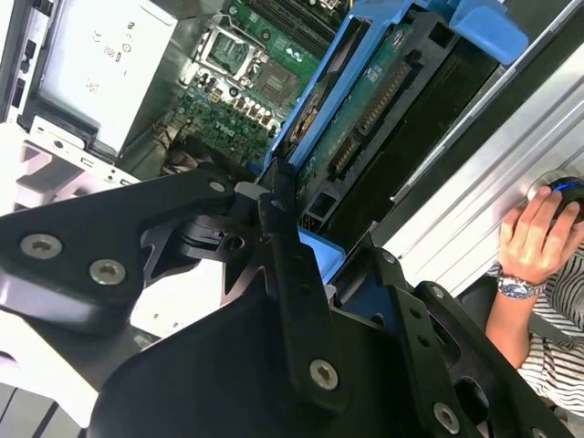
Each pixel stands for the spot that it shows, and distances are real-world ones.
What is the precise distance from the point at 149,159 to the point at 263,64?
171 millimetres

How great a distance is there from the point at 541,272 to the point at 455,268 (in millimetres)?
119

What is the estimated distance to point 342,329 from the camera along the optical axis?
0.088 m

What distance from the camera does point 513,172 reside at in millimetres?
503

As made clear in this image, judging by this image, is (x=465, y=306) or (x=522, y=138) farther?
(x=465, y=306)

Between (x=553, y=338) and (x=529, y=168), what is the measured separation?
55.6cm

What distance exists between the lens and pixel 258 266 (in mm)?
99

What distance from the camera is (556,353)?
2.231 ft

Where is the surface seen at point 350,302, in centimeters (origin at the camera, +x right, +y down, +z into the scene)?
(2.1, 3.0, 12.5)

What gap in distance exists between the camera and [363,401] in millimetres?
72

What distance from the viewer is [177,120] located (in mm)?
456

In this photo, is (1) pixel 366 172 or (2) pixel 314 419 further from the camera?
(1) pixel 366 172

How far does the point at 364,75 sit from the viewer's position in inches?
5.23

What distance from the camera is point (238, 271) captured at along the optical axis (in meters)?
0.114

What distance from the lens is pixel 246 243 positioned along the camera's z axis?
11.4 centimetres

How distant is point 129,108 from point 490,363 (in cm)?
31.8

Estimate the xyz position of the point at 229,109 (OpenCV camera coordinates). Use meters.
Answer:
(-0.076, -0.133, 0.449)

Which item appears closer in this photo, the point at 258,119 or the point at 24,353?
the point at 24,353

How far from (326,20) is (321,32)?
13 mm

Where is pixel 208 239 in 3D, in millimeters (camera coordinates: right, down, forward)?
(-25, 7, 110)

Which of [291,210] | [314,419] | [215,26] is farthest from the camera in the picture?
[215,26]

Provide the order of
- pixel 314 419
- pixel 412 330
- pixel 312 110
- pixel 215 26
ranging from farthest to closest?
pixel 215 26 > pixel 312 110 > pixel 412 330 > pixel 314 419

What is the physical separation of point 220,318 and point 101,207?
0.124 ft
